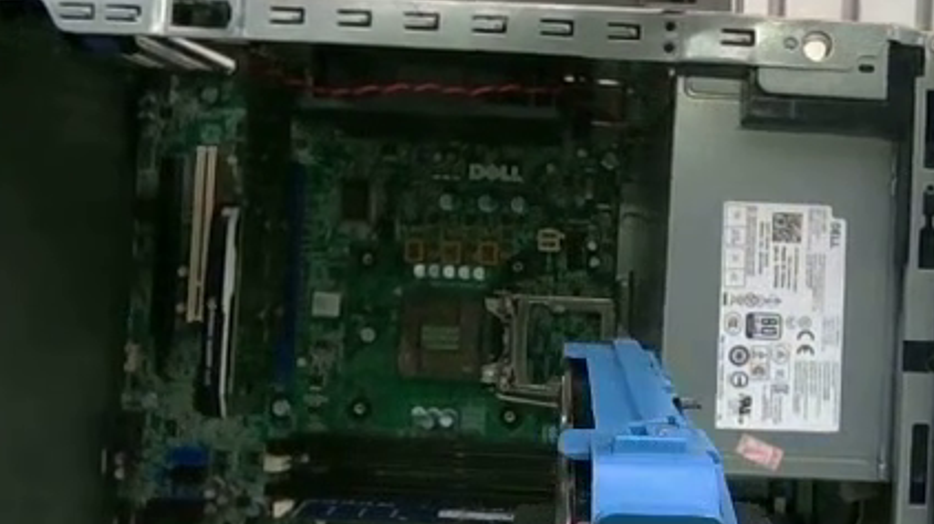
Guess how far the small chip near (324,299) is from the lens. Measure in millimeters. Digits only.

437

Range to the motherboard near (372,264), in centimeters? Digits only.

43.8

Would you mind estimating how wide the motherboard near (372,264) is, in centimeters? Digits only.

24.0

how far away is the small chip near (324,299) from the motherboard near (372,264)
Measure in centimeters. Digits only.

3.0

